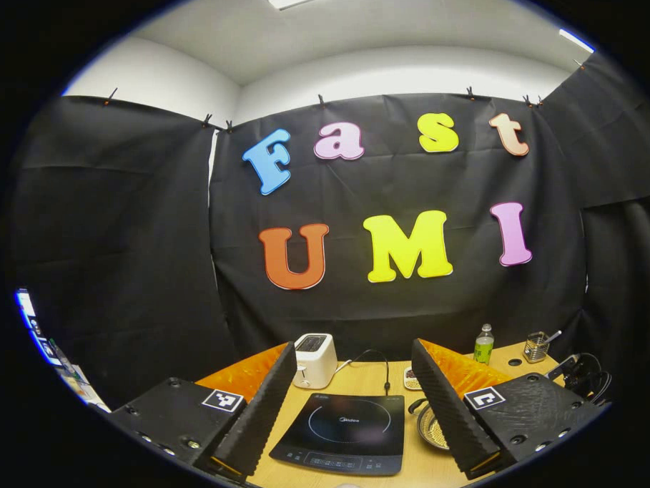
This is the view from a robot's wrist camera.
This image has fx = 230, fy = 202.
* **farthest of the spot at x=340, y=242 and the spot at x=240, y=96:** spot at x=240, y=96
* **estimated 3D distance, the spot at x=227, y=400 to the spot at x=257, y=164 (centimeters):** 115.1
* **distance between the spot at x=314, y=364 and the spot at x=340, y=242 (centimeters):** 53.9
* **farther one between the spot at x=227, y=400 and the spot at x=257, y=164:** spot at x=257, y=164
